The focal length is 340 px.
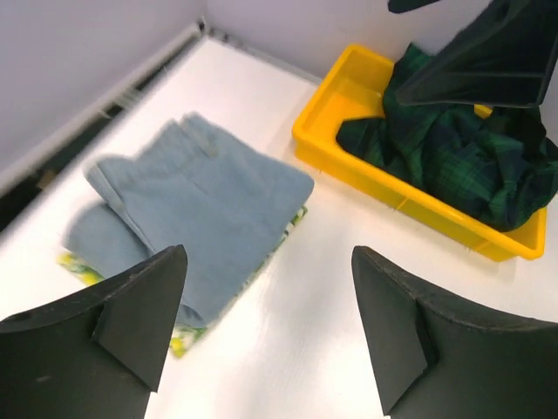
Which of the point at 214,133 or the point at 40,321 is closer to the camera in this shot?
the point at 40,321

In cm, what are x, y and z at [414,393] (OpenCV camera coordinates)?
(3.2, 4.3, 8.1)

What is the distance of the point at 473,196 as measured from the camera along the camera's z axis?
1.423 ft

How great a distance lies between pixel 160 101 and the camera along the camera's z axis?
0.552 m

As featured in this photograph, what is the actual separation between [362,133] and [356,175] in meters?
0.088

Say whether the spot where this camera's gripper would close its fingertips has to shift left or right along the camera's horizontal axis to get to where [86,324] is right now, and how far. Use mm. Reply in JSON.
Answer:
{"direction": "left", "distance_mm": 37}

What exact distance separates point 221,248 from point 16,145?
0.273m

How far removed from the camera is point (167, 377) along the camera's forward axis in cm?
36.5

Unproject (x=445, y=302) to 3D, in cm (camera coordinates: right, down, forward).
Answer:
(4.0, 2.1, 8.2)

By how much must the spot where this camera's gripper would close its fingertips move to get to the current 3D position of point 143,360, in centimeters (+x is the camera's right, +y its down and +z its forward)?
(-3.6, 2.8, -4.6)

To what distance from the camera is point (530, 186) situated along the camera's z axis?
45.1cm

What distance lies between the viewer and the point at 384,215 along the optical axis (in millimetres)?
508

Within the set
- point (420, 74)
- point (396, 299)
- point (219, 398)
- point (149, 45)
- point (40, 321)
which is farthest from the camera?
point (149, 45)

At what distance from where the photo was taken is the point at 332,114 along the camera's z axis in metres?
0.593

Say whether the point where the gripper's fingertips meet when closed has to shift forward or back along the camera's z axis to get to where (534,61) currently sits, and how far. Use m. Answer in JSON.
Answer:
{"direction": "forward", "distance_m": 0.038}

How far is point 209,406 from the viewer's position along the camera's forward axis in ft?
1.173

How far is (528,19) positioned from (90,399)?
236mm

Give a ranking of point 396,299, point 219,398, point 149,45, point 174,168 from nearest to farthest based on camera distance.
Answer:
point 396,299 < point 219,398 < point 174,168 < point 149,45

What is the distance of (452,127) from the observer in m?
0.499

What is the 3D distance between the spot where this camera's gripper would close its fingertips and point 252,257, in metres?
0.255

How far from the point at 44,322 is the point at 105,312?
0.049 ft

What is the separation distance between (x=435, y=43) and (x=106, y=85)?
50.6 cm

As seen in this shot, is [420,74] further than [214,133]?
No

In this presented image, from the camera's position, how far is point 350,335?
0.415m

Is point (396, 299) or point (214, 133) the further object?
point (214, 133)

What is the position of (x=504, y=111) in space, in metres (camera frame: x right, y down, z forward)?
(0.364, -0.168, 0.550)

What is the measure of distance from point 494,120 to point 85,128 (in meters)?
0.631
